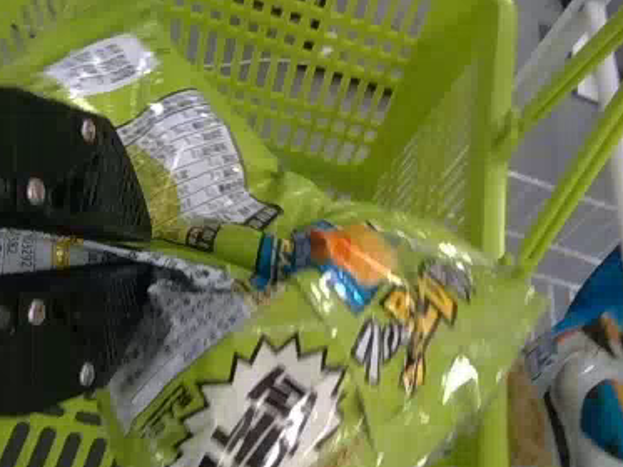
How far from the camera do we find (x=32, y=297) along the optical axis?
0.138 meters

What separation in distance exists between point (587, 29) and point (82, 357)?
36.5 centimetres

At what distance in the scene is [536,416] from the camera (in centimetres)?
47.3

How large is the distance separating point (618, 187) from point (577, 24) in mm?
147

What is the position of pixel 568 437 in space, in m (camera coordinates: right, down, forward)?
(0.179, 0.143, 0.442)

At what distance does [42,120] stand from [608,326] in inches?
16.50

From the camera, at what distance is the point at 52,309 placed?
14.3 centimetres

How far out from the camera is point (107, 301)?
0.160 metres

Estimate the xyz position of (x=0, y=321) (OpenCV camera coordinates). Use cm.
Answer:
(-5.8, 1.7, 12.9)

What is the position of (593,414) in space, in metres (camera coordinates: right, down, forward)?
(0.192, 0.124, 0.429)

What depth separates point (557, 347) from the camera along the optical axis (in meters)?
0.481

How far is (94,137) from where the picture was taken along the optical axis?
156mm

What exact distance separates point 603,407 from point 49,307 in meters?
0.391

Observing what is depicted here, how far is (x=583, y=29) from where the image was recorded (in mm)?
398

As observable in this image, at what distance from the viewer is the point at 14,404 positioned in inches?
5.29

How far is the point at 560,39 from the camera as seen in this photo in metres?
0.419

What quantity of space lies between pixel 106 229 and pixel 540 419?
1.313 feet
